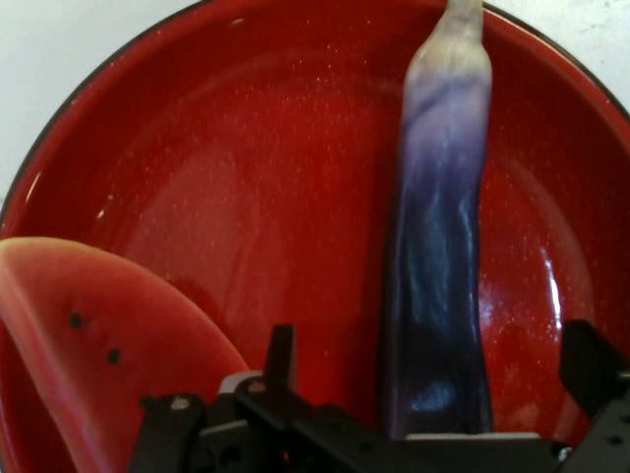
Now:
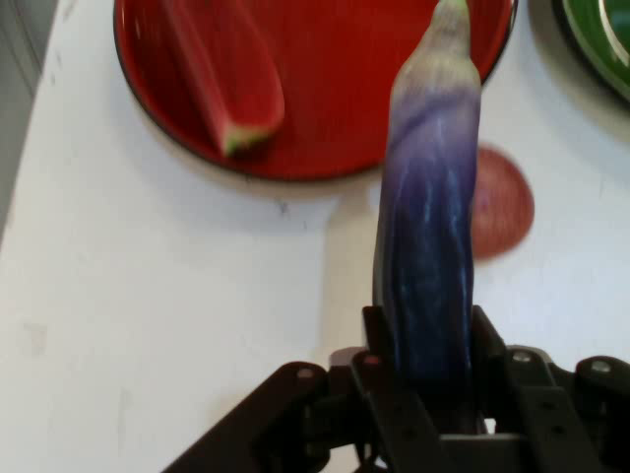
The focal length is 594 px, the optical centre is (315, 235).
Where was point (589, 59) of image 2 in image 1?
out of view
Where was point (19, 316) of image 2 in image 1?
out of view
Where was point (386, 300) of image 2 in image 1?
moved
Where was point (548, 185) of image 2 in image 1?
out of view
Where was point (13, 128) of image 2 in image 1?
out of view
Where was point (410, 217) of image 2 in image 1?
moved
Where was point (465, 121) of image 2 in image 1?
moved
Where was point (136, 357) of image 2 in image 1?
out of view
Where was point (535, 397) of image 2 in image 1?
on the gripper
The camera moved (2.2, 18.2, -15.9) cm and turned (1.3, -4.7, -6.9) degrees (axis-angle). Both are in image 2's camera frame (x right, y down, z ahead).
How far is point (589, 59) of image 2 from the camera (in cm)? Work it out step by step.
Same point in image 1: out of view, so can't triangulate
Depth ≈ 33.1 cm
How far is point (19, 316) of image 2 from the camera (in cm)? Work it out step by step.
Same point in image 1: out of view, so can't triangulate
Depth ≈ 38.8 cm
